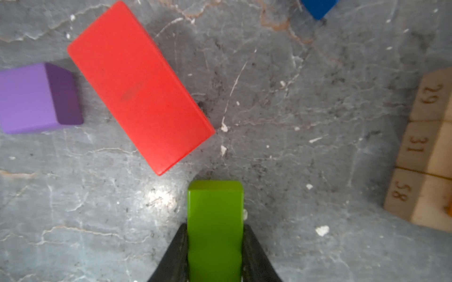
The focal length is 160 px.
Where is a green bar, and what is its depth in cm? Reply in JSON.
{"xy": [215, 198], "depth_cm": 8.0}
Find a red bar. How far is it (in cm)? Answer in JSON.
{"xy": [116, 56], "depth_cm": 6.3}
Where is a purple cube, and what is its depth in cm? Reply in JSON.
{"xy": [40, 106], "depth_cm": 8.0}
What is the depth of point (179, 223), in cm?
9.8
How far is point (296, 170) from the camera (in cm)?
9.4
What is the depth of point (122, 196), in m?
0.10
